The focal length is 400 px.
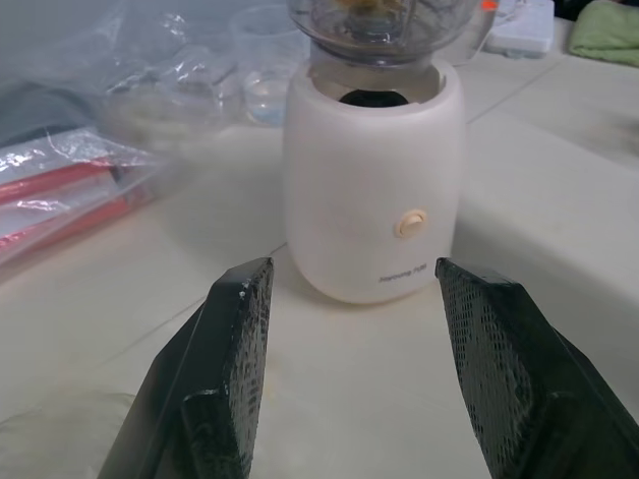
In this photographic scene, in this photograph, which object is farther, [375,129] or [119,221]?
[119,221]

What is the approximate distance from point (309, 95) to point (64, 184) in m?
0.27

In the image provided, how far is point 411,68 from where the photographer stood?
0.24 m

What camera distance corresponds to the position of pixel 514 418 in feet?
0.21

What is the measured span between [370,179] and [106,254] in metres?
0.25

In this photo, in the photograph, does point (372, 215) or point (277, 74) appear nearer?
point (372, 215)

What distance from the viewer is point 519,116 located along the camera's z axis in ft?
1.59

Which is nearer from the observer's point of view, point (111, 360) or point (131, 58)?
point (111, 360)

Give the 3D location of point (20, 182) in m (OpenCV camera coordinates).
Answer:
(-0.268, -0.051, 0.353)

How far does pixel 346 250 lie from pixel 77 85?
379 mm

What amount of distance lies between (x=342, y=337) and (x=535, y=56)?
55.2 centimetres

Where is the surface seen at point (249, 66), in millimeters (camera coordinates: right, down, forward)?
(-88, -217, 500)

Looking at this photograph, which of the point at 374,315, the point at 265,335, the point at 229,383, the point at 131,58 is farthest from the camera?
the point at 131,58

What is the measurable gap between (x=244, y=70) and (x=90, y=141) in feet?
0.67

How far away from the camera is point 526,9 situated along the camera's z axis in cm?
66.0

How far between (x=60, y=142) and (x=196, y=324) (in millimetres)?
401

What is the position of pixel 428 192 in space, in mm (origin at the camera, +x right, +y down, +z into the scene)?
(70, -30, 258)

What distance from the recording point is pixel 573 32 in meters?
0.64

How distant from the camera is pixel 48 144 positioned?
1.231 ft

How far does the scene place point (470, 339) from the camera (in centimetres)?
8.3

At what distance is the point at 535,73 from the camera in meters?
0.56

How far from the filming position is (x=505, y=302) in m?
0.07

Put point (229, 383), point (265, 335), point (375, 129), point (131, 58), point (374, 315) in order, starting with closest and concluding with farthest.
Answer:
1. point (229, 383)
2. point (265, 335)
3. point (375, 129)
4. point (374, 315)
5. point (131, 58)
